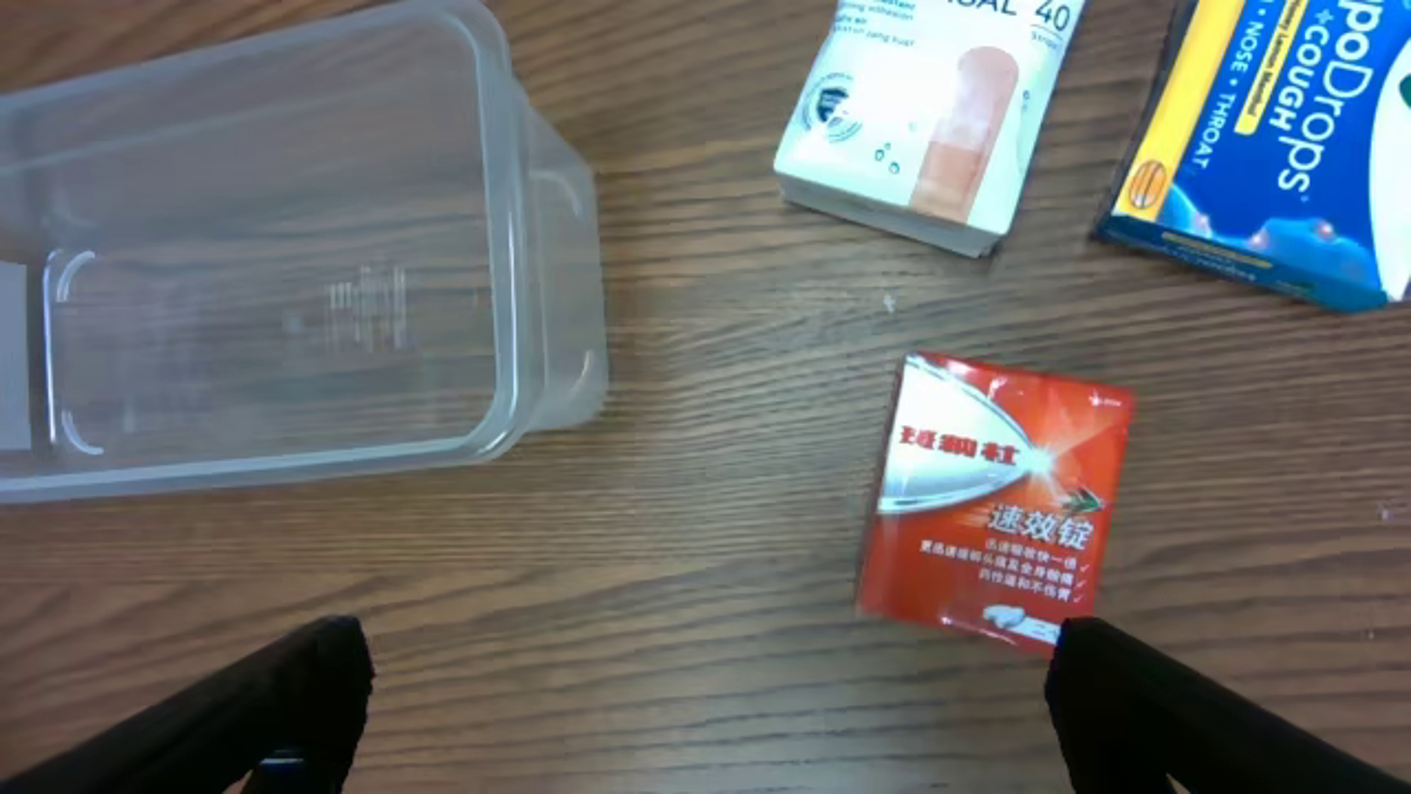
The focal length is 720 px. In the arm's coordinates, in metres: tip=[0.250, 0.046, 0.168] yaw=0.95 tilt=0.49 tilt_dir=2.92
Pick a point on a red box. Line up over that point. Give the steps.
Red box: pixel (1006, 442)
Where the gripper would land: (800, 497)
Error right in the picture ≈ 0.067 m
Error up in the picture ≈ 0.023 m
Picture right, in the arm's axes = (cos(yaw), sin(yaw)) = (cos(0.95), sin(0.95)) = (0.582, 0.813)
Picture up, in the arm's axes = (-sin(yaw), cos(yaw)) = (-0.813, 0.582)
Move = error right × picture right + error up × picture up = 0.067 × (0.582, 0.813) + 0.023 × (-0.813, 0.582) = (0.020, 0.068) m
Target = tip + move = (0.250, 0.046) + (0.020, 0.068) = (0.270, 0.114) m
Length of the move = √(0.020² + 0.068²) = 0.071 m
Lined up before moving (within 0.02 m)? 0.071 ≥ 0.02, so no
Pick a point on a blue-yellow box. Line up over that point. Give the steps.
Blue-yellow box: pixel (1266, 173)
Where the gripper would land: (800, 497)
Error right in the picture ≈ 0.140 m
Error up in the picture ≈ 0.104 m
Picture right, in the arm's axes = (cos(yaw), sin(yaw)) = (cos(0.95), sin(0.95)) = (0.582, 0.813)
Picture up, in the arm's axes = (-sin(yaw), cos(yaw)) = (-0.813, 0.582)
Move = error right × picture right + error up × picture up = 0.140 × (0.582, 0.813) + 0.104 × (-0.813, 0.582) = (-0.003, 0.174) m
Target = tip + move = (0.250, 0.046) + (-0.003, 0.174) = (0.247, 0.220) m
Length of the move = √((-0.003)² + 0.174²) = 0.174 m
Lined up before moving (within 0.02 m)? 0.174 ≥ 0.02, so no
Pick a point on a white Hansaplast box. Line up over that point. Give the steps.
White Hansaplast box: pixel (922, 102)
Where the gripper would land: (800, 497)
Error right in the picture ≈ 0.043 m
Error up in the picture ≈ 0.131 m
Picture right, in the arm's axes = (cos(yaw), sin(yaw)) = (cos(0.95), sin(0.95)) = (0.582, 0.813)
Picture up, in the arm's axes = (-sin(yaw), cos(yaw)) = (-0.813, 0.582)
Move = error right × picture right + error up × picture up = 0.043 × (0.582, 0.813) + 0.131 × (-0.813, 0.582) = (-0.081, 0.111) m
Target = tip + move = (0.250, 0.046) + (-0.081, 0.111) = (0.169, 0.157) m
Length of the move = √((-0.081)² + 0.111²) = 0.137 m
Lined up before moving (within 0.02 m)? 0.137 ≥ 0.02, so no
